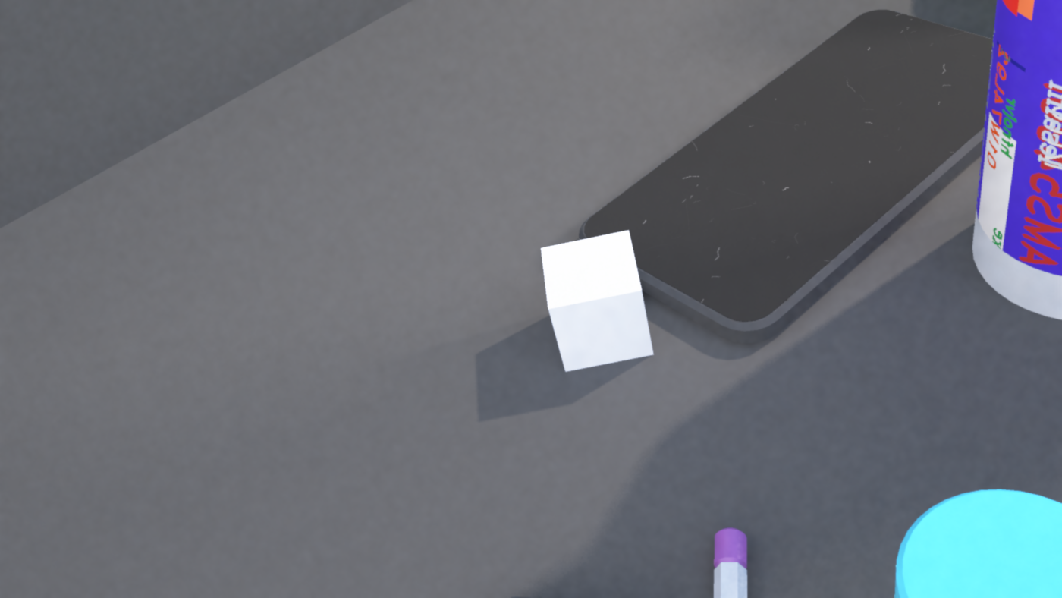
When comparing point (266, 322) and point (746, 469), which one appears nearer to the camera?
point (746, 469)

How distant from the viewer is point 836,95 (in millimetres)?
350

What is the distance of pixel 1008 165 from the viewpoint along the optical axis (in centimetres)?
25.9

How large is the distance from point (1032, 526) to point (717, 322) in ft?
0.42

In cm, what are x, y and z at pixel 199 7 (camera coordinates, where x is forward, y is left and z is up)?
(48.6, 15.1, 13.3)

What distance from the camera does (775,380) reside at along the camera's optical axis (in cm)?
28.0

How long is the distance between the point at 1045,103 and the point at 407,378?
0.18 metres

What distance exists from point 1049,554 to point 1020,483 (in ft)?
0.27

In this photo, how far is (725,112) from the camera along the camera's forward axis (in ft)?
1.22

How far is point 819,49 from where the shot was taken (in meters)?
0.37

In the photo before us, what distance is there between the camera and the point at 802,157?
1.086ft

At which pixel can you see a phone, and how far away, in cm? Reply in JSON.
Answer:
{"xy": [805, 174], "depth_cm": 32.5}

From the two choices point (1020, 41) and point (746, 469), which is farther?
point (746, 469)

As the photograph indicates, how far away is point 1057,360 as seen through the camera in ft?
0.87

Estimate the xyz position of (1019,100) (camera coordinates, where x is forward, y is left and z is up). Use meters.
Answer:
(0.246, -0.113, 0.046)

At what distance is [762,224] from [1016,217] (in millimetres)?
71

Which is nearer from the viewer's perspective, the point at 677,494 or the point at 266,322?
the point at 677,494

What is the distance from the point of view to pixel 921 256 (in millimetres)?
302
